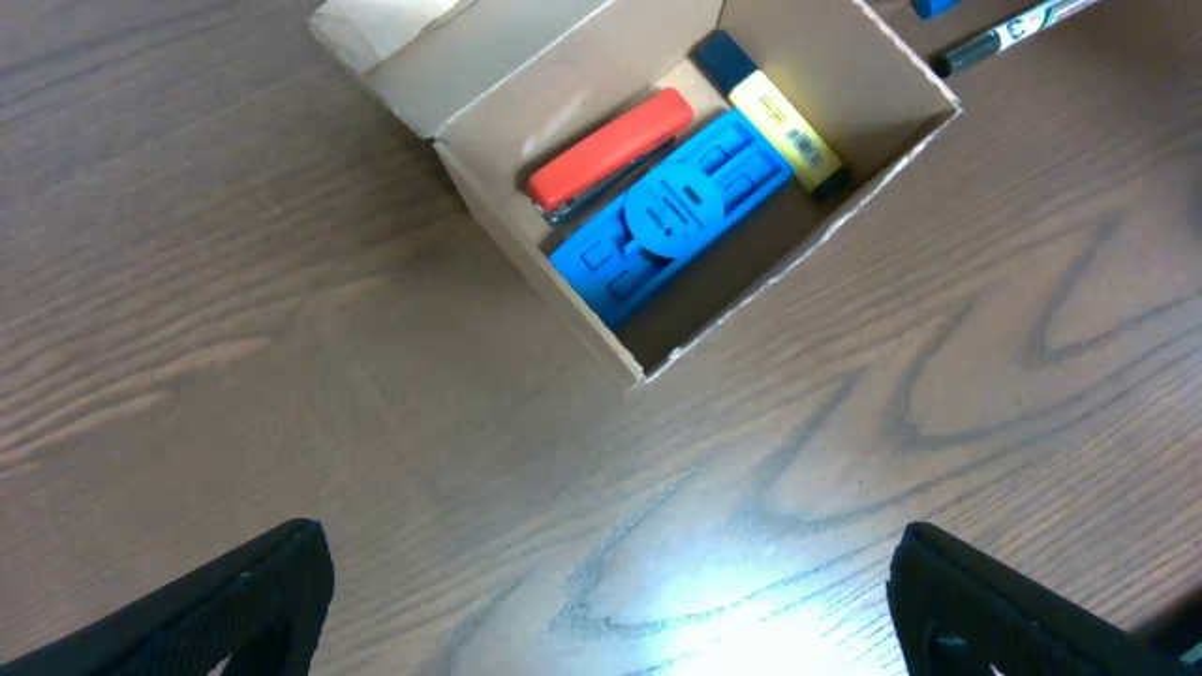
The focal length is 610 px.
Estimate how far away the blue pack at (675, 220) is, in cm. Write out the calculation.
Physical span ≈ 5.1 cm
Edges: (641, 179), (702, 251)
Span in the image = √((702 - 641)² + (251 - 179)²) = 94 px
Depth = focal length × physical span / span in the image = 610 × 5.1 / 94 = 33.1 cm
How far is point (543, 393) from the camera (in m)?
0.34
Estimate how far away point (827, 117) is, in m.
0.34
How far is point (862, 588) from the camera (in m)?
0.33
